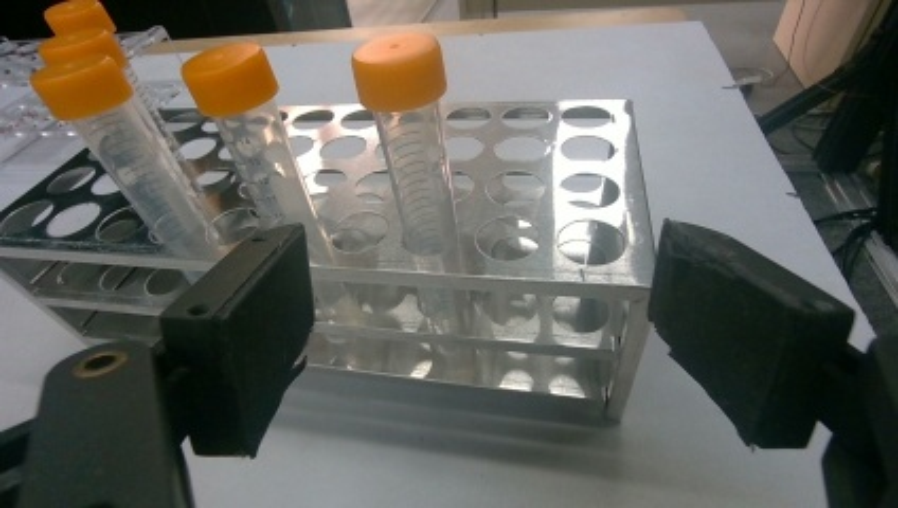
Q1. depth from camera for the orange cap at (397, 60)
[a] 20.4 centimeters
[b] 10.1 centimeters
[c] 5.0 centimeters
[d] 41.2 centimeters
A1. b

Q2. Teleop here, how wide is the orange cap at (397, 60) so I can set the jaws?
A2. 2.0 centimeters.

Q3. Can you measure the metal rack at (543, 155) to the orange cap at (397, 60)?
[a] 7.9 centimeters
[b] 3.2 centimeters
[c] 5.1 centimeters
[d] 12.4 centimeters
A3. a

